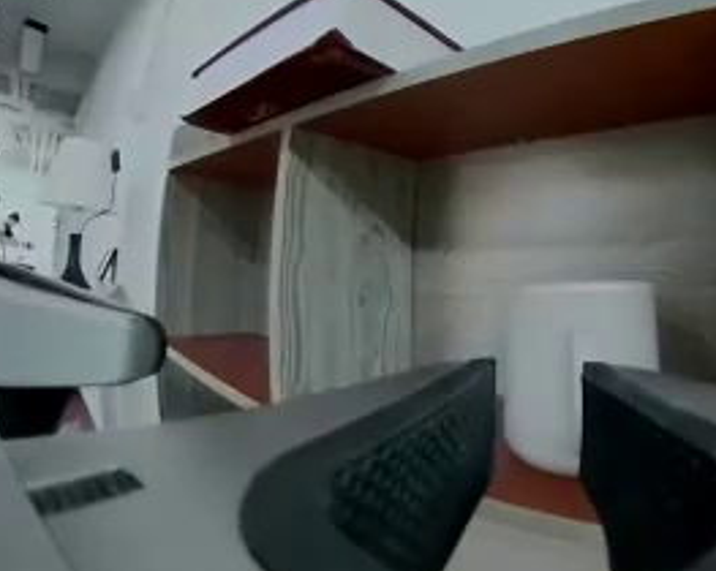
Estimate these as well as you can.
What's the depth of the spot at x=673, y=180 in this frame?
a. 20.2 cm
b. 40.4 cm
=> a
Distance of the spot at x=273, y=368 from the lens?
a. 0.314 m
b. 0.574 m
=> a
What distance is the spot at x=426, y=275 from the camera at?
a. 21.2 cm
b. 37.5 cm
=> b
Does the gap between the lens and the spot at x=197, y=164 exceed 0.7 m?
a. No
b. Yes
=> a
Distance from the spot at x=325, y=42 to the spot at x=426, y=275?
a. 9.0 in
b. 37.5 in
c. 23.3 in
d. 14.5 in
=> a
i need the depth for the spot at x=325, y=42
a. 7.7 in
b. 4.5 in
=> a
